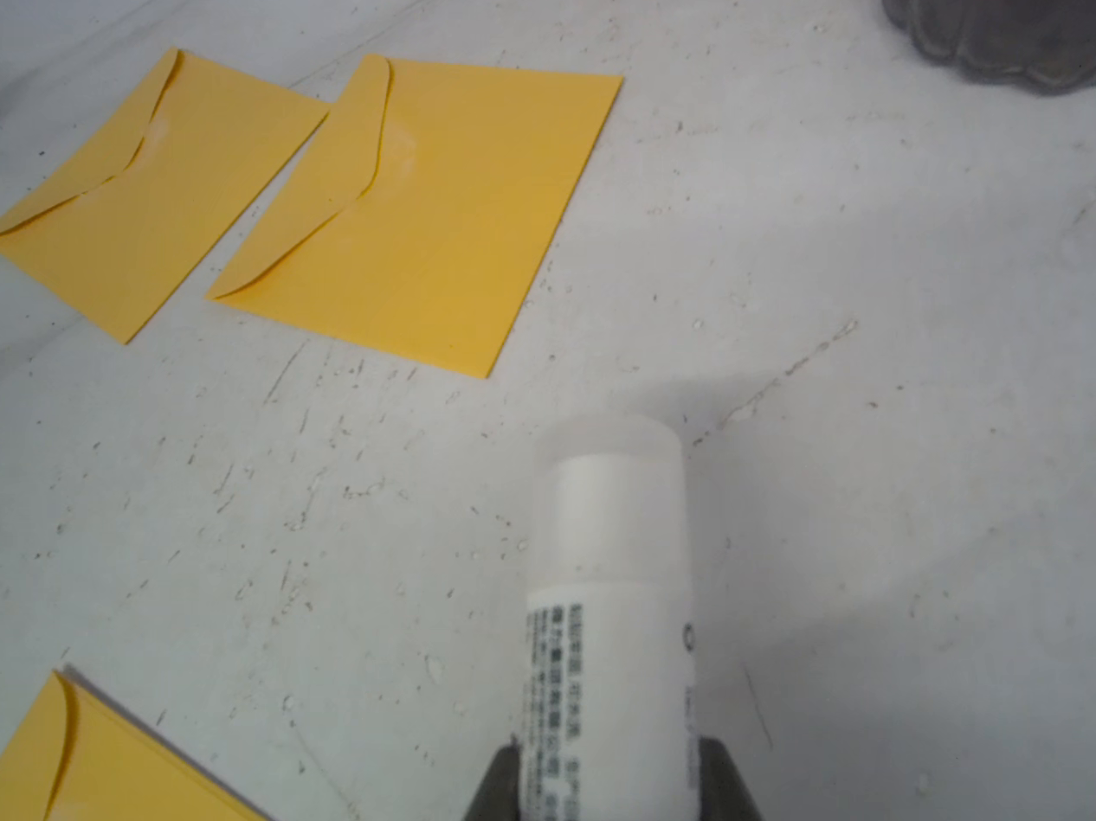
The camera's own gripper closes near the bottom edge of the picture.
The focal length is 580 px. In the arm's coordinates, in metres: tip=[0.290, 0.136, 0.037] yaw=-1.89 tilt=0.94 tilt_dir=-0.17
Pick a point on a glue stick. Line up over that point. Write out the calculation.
Glue stick: pixel (607, 621)
Going straight down, the gripper lands at: (608, 776)
Error right in the image ≈ 0.005 m
Error up in the image ≈ 0.017 m
Image right, in the arm's axes = (cos(yaw), sin(yaw)) = (cos(-1.89), sin(-1.89)) = (-0.314, -0.949)
Image up, in the arm's axes = (-sin(yaw), cos(yaw)) = (0.949, -0.314)
Move = error right × image right + error up × image up = 0.005 × (-0.314, -0.949) + 0.017 × (0.949, -0.314) = (0.015, -0.010) m
Target = tip + move = (0.290, 0.136) + (0.015, -0.010) = (0.305, 0.126) m
Length of the move = √(0.015² + (-0.010)²) = 0.018 m
Lined up already (within 0.02 m)? 0.018 < 0.02, so yes
